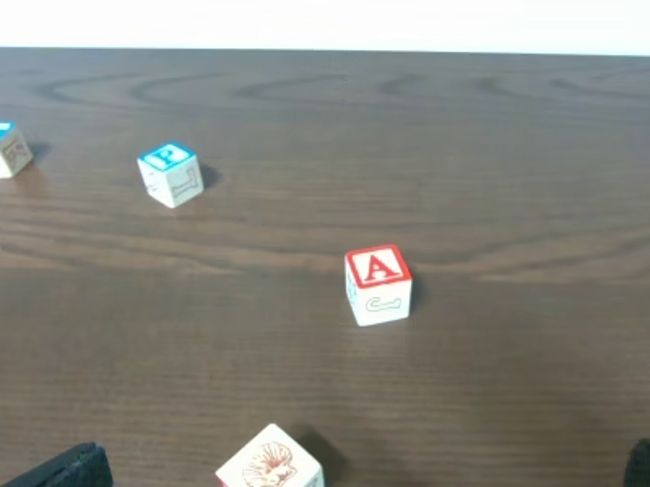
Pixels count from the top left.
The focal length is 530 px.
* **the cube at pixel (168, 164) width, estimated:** 1.6 inches
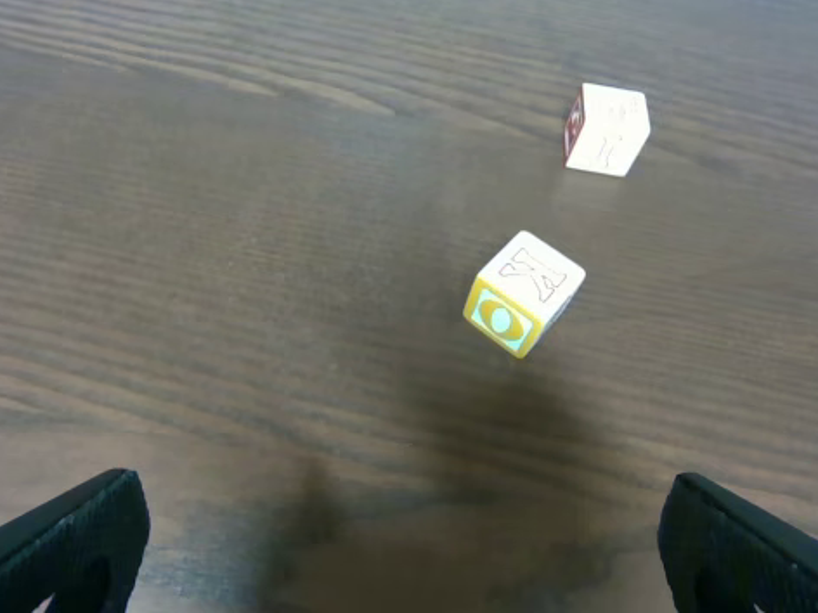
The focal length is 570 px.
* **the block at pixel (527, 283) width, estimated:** 1.2 inches
